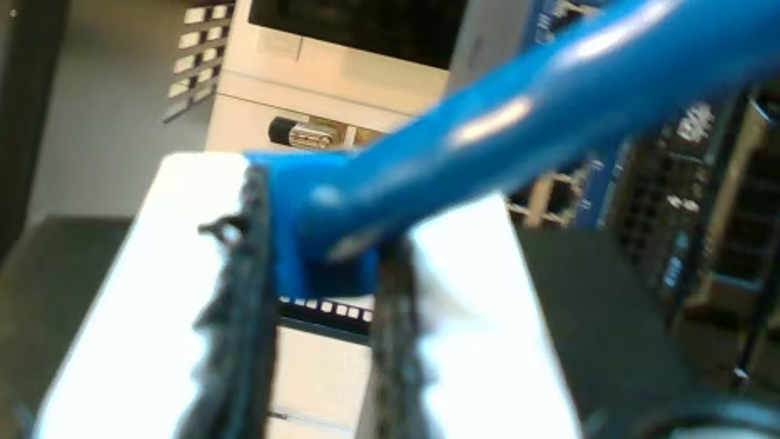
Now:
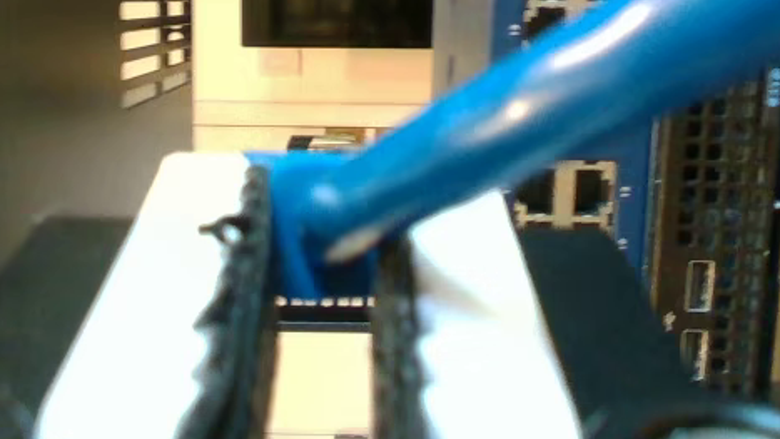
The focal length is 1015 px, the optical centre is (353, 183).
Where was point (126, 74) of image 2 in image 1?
[173, 89]
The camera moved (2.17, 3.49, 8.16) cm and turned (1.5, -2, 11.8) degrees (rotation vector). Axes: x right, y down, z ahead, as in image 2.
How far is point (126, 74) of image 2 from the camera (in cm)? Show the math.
Match in image 1: (173, 89)
Lens distortion: small
Corrected for the turn = (173, 89) rotated by (-1.5, 2, -11.8) degrees = (197, 151)
Disparity in y = 151 - 74 = 77 px
Pixels from centre = 151 - 183 = -32 px
Depth = (focal length · move down - pixels from centre · move ahead) / disparity = (1015 · 3.49 - (-32) · 8.16) / 77 = (3542.35 - (-261.12)) / 77 = 3803.47 / 77 = 49.4 cm
